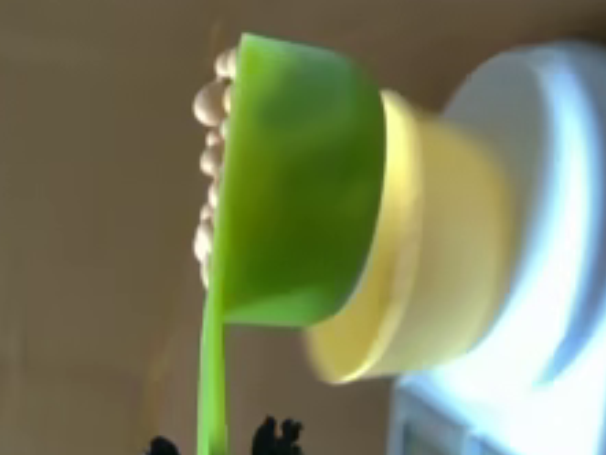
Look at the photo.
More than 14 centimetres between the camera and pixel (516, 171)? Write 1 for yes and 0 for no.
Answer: 1
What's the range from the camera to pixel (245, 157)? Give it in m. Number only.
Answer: 0.119
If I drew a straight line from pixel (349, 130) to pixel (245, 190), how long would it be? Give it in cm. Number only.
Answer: 1.7
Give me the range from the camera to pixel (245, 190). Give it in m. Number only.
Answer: 0.118
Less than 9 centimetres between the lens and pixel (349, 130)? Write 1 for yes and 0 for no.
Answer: 0
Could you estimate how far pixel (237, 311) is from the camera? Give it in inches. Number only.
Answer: 4.7
